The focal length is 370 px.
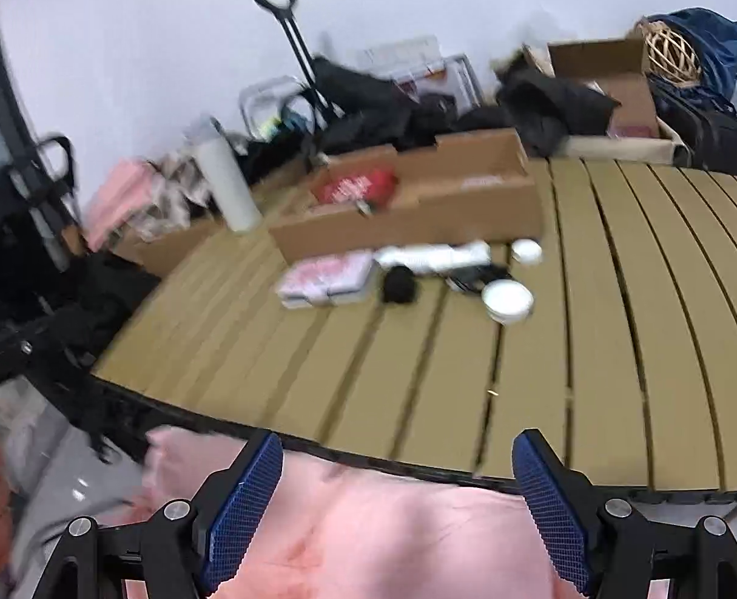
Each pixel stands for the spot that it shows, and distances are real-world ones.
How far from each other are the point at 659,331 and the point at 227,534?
1.065 feet

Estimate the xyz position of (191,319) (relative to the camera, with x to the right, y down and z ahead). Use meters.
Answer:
(-0.251, 0.024, 0.487)

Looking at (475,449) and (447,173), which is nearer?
(475,449)

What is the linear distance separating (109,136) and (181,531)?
2033mm

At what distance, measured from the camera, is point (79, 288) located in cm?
78.7

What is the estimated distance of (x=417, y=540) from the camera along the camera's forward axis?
174mm

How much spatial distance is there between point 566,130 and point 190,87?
136.6cm

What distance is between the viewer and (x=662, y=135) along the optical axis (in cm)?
52.6

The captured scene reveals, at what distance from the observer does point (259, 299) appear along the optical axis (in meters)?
0.458

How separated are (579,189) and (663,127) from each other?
367 millimetres

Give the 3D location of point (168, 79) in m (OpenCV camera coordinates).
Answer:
(-0.833, -0.921, 1.183)

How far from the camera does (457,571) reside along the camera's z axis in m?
0.150

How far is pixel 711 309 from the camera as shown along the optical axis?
0.761 feet

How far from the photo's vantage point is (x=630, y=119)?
0.548m

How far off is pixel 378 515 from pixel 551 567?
0.109 metres

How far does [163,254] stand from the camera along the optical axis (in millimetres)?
905

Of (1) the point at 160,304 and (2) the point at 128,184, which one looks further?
(2) the point at 128,184

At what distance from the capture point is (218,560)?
0.060m

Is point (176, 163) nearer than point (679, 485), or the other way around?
point (679, 485)

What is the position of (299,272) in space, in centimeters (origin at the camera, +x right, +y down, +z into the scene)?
(-8.2, -3.2, 43.6)

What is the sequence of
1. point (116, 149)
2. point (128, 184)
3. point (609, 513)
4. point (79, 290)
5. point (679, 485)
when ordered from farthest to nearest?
point (116, 149)
point (128, 184)
point (79, 290)
point (679, 485)
point (609, 513)

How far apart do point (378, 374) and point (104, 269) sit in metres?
0.893

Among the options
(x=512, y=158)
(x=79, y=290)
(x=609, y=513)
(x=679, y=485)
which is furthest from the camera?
(x=79, y=290)
